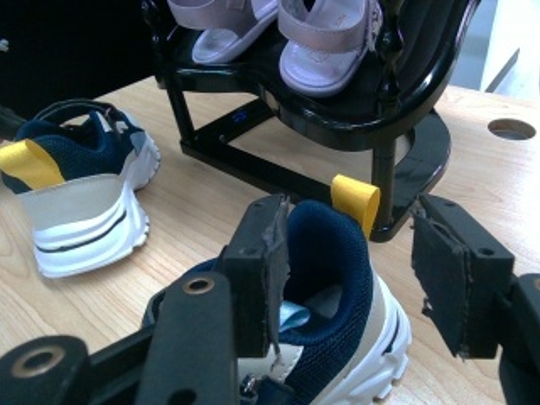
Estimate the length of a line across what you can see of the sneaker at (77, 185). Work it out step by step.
Physical span ≈ 12.9 cm
Edge pixels: (25, 208), (158, 152)
Span in the image = √((158 − 25)² + (208 − 152)²) = 144 px
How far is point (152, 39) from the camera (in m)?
0.35
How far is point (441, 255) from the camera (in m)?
0.09
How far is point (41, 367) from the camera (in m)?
0.05
